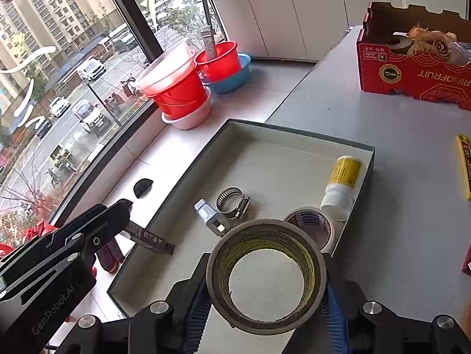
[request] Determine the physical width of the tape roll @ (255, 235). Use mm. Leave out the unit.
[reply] 47
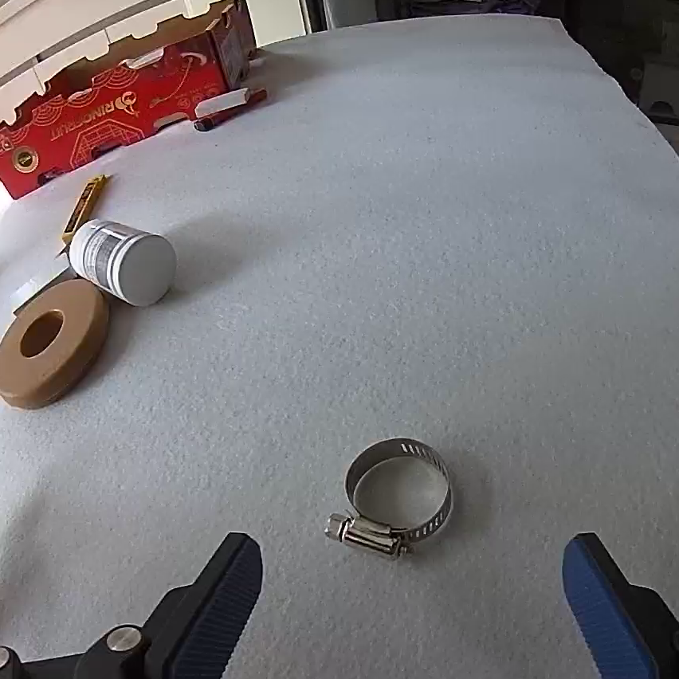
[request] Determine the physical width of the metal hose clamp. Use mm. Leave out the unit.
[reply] 38
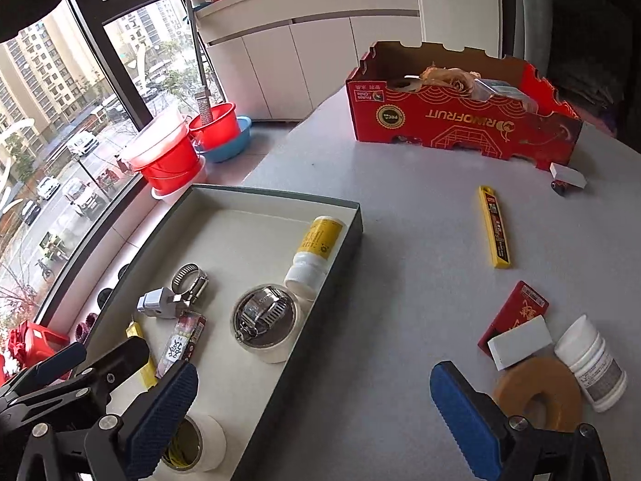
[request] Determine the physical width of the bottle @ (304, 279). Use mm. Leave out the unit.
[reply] 26
